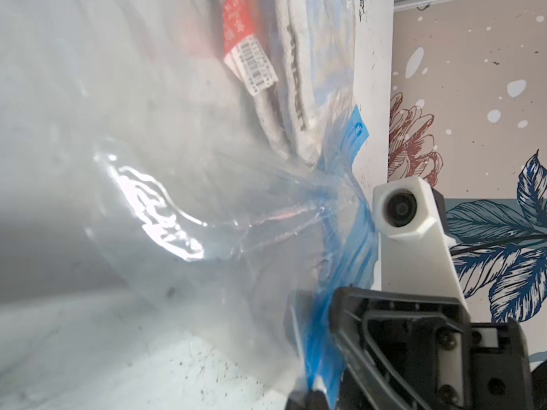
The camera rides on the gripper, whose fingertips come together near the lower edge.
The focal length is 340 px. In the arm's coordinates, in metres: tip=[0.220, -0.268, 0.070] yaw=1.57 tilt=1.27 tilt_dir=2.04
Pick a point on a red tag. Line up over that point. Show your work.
Red tag: pixel (237, 19)
Going straight down, the gripper lands at: (147, 373)
Error right in the picture ~ 0.033 m
Error up in the picture ~ 0.123 m
Picture right, in the arm's axes = (cos(yaw), sin(yaw)) = (cos(1.57), sin(1.57)) = (0.001, 1.000)
Picture up, in the arm's axes = (-sin(yaw), cos(yaw)) = (-1.000, 0.001)
Move = error right * picture right + error up * picture up = 0.033 * (0.001, 1.000) + 0.123 * (-1.000, 0.001) = (-0.123, 0.033) m
Target = tip + move = (0.220, -0.268) + (-0.123, 0.033) = (0.097, -0.235) m
Distance to move = sqrt((-0.123)**2 + 0.033**2) = 0.127 m
Lined up before moving (within 0.02 m)? 0.127 >= 0.02, so no
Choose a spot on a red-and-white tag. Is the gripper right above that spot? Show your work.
Red-and-white tag: pixel (247, 59)
Going straight down, the gripper lands at: (147, 373)
Error right in the picture ~ 0.039 m
Error up in the picture ~ 0.111 m
Picture right, in the arm's axes = (cos(yaw), sin(yaw)) = (cos(1.57), sin(1.57)) = (0.001, 1.000)
Picture up, in the arm's axes = (-sin(yaw), cos(yaw)) = (-1.000, 0.001)
Move = error right * picture right + error up * picture up = 0.039 * (0.001, 1.000) + 0.111 * (-1.000, 0.001) = (-0.111, 0.039) m
Target = tip + move = (0.220, -0.268) + (-0.111, 0.039) = (0.109, -0.229) m
Distance to move = sqrt((-0.111)**2 + 0.039**2) = 0.118 m
Lined up (within 0.02 m)? 0.118 >= 0.02, so no
